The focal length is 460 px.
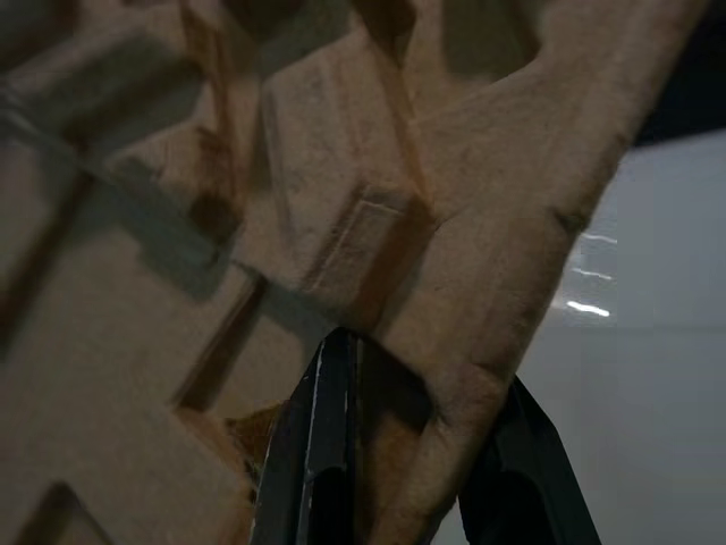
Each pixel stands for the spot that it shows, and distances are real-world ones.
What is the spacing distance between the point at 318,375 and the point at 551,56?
2.77 inches

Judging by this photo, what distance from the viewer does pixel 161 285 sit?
0.135m

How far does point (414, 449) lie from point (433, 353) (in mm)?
19

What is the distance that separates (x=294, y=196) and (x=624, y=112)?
61mm

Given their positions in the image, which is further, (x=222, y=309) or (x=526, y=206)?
(x=222, y=309)

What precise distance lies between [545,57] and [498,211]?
30mm

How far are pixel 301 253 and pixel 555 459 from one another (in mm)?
56

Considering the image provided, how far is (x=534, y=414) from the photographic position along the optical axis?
7.3cm

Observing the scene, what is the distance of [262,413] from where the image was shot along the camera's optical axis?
0.112m

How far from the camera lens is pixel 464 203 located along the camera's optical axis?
0.284 feet

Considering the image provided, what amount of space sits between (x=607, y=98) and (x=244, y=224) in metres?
0.085

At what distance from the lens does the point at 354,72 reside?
0.326 feet

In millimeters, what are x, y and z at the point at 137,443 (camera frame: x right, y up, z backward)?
(-60, -47, -121)

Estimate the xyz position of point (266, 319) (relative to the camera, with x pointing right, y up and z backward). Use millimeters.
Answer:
(-26, -14, -122)

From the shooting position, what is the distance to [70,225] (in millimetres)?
159

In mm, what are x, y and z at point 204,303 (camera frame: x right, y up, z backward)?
(-44, -10, -127)

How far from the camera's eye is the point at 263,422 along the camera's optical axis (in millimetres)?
108

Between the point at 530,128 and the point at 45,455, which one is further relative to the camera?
the point at 45,455

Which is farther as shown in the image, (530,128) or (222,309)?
(222,309)

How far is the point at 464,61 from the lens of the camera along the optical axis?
4.16 inches

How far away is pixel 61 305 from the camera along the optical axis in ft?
0.499
